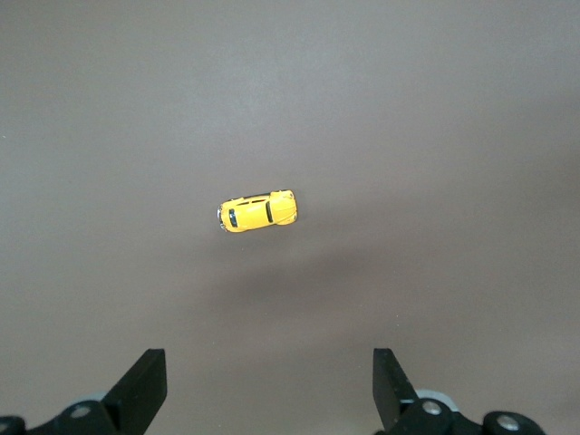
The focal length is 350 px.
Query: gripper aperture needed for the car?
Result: 4.6 cm
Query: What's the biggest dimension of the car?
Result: 10.6 cm
